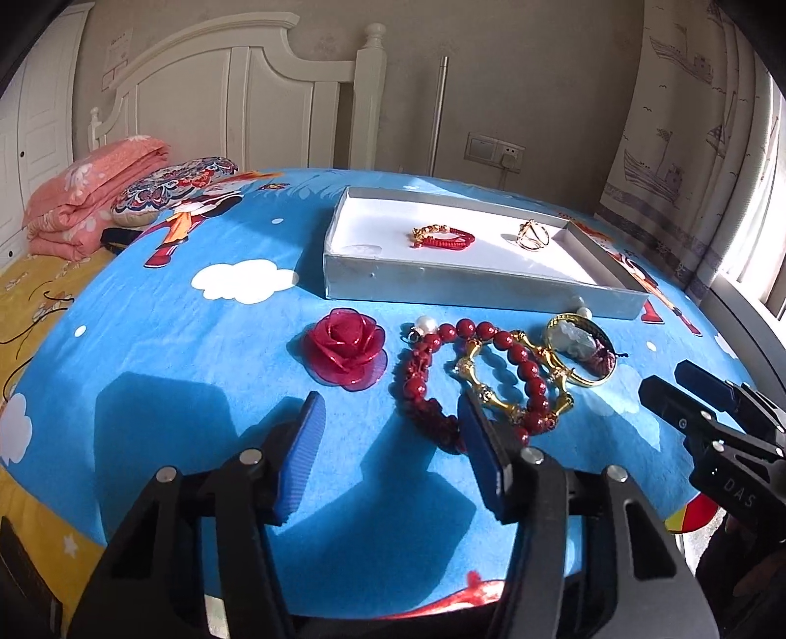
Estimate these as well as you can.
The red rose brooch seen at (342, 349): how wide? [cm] Approximately 4.0 centimetres.
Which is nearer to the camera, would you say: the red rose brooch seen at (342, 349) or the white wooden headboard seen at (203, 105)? The red rose brooch.
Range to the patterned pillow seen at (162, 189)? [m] Approximately 0.484 metres.
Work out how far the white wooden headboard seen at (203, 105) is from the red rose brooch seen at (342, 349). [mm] Approximately 1131 millimetres.
